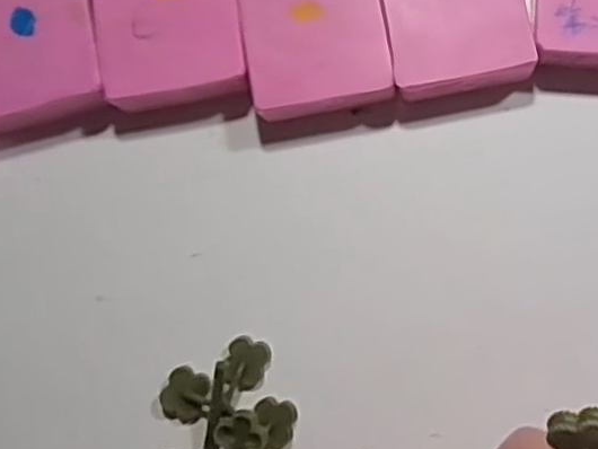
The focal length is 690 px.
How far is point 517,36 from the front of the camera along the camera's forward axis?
203mm

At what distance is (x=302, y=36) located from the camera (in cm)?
21.7

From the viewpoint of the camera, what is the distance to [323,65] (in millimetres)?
215

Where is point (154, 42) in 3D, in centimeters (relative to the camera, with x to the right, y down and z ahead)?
(-4.4, -5.9, 22.4)

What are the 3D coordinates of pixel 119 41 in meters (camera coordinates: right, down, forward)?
(-0.055, -0.059, 0.226)

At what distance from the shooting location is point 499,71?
20.6cm

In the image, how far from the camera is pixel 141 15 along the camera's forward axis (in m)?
0.23

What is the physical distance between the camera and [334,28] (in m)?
0.21

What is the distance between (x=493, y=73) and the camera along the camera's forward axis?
207 mm

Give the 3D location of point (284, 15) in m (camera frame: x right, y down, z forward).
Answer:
(-0.004, -0.067, 0.218)

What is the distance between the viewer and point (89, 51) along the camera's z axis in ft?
0.75

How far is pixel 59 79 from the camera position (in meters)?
0.23
